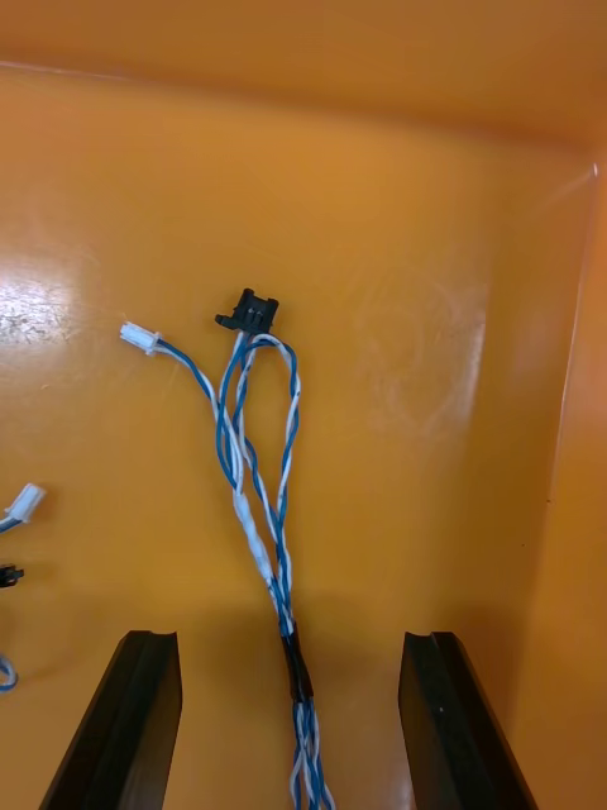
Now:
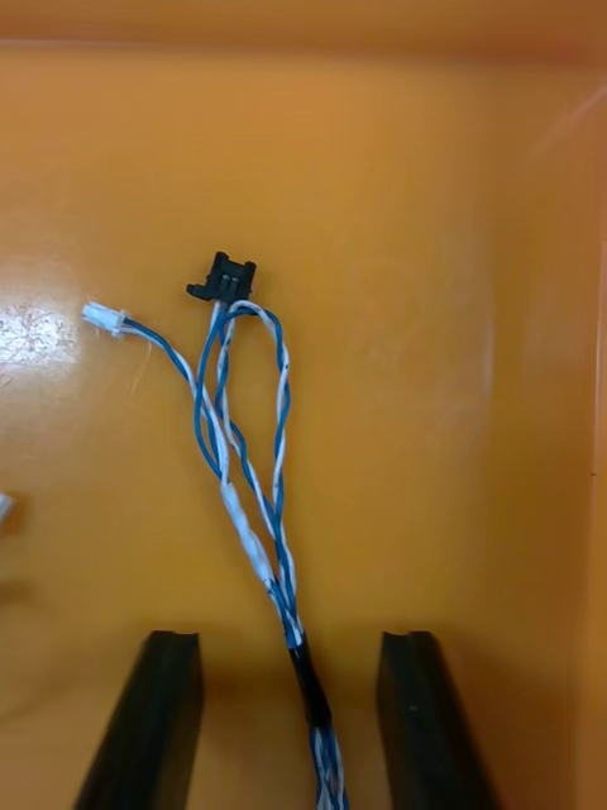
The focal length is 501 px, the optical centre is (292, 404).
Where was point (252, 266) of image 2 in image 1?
[274, 303]
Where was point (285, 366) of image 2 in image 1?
[296, 393]
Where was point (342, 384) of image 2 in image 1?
[344, 411]
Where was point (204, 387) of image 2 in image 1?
[225, 408]
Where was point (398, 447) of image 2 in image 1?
[389, 469]
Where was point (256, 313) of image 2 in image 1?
[275, 345]
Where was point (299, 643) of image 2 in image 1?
[290, 632]
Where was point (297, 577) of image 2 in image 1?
[293, 574]
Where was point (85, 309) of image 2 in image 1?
[123, 329]
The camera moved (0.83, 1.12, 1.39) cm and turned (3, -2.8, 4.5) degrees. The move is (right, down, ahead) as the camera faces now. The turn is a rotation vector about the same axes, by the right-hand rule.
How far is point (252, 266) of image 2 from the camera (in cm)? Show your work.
Same point in image 1: (274, 303)
Lens distortion: small
With the camera's turn undone = (274, 303) rotated by (-3, 2.8, -4.5) degrees = (292, 331)
Shift in y = 331 − 266 = 65 px
Pixels from centre = 331 − 404 = -73 px
Depth = (focal length × move down − pixels from centre × move ahead) ÷ shift = (501 × 1.12 − (-73) × 1.39) ÷ 65 = (561.12 − (-101.47)) ÷ 65 = 662.59 ÷ 65 = 10.2 cm
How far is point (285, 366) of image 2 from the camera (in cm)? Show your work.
Same point in image 1: (296, 393)
Lens distortion: small
With the camera's turn undone = (296, 393) rotated by (-3, 2.8, -4.5) degrees = (321, 418)
Shift in y = 418 − 366 = 52 px
Pixels from centre = 418 − 404 = 14 px
Depth = (focal length × move down − pixels from centre × move ahead) ÷ shift = (501 × 1.12 − 14 × 1.39) ÷ 52 = (561.12 − 19.46) ÷ 52 = 541.66 ÷ 52 = 10.4 cm
